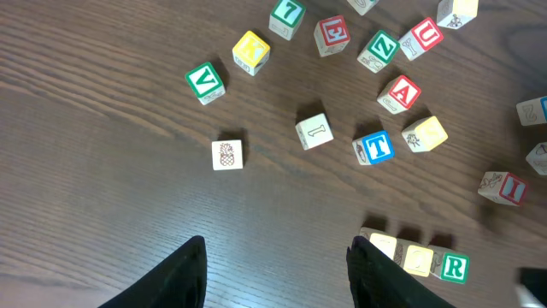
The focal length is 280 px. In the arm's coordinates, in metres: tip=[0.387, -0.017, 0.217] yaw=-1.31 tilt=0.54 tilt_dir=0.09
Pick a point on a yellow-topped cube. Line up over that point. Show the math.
Yellow-topped cube: at (251, 50)
Spot straight below the gripper: (253, 198)
Offset right in the picture ≈ -0.005 m
Offset up in the picture ≈ 0.159 m
Picture right, in the arm's axes = (cos(yaw), sin(yaw)) = (cos(-1.31), sin(-1.31)) = (0.258, -0.966)
Picture up, in the arm's axes = (-sin(yaw), cos(yaw)) = (0.966, 0.258)
Move = offset right × picture right + offset up × picture up = -0.005 × (0.258, -0.966) + 0.159 × (0.966, 0.258) = (0.152, 0.046) m
Target = tip + move = (0.387, -0.017) + (0.152, 0.046) = (0.539, 0.029) m
Length of the move = √(0.152² + 0.046²) = 0.159 m
Lined up before the move (within 0.02 m)? 0.159 ≥ 0.02, so no
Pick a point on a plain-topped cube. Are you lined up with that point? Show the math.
Plain-topped cube: at (312, 128)
Spot straight below the gripper: (253, 198)
Offset right in the picture ≈ 0.061 m
Offset up in the picture ≈ 0.076 m
Picture right, in the arm's axes = (cos(yaw), sin(yaw)) = (cos(-1.31), sin(-1.31)) = (0.258, -0.966)
Picture up, in the arm's axes = (-sin(yaw), cos(yaw)) = (0.966, 0.258)
Move = offset right × picture right + offset up × picture up = 0.061 × (0.258, -0.966) + 0.076 × (0.966, 0.258) = (0.089, -0.039) m
Target = tip + move = (0.387, -0.017) + (0.089, -0.039) = (0.476, -0.056) m
Length of the move = √(0.089² + (-0.039)²) = 0.097 m
Lined up (within 0.02 m)? 0.097 ≥ 0.02, so no
